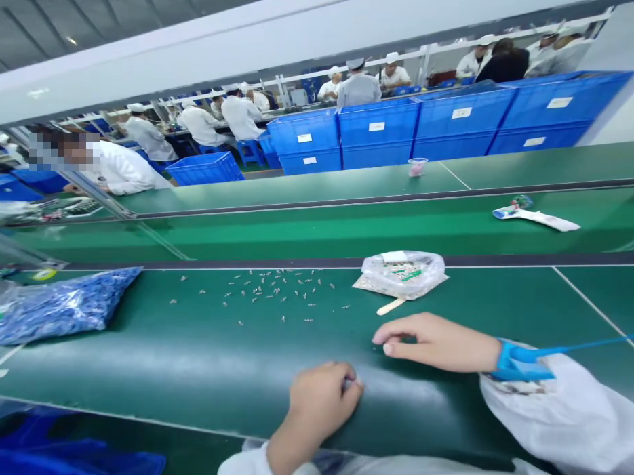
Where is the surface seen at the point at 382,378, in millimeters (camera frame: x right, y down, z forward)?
(97, 280, 317)

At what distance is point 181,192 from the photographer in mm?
1494

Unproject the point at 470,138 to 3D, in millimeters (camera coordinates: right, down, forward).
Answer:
(1152, -988, 1650)

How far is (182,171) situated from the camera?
6.533 ft

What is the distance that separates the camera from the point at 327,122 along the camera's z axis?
5.183 ft

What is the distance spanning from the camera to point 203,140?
131.35 inches

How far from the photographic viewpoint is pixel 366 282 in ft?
1.433

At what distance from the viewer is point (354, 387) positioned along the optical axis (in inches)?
11.60

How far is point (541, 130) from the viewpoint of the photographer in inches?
62.60

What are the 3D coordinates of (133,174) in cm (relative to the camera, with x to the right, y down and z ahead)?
(-103.6, -47.3, 118.6)

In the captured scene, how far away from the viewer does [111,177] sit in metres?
1.184

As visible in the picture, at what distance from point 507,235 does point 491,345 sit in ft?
1.805

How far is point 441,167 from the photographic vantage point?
897 millimetres
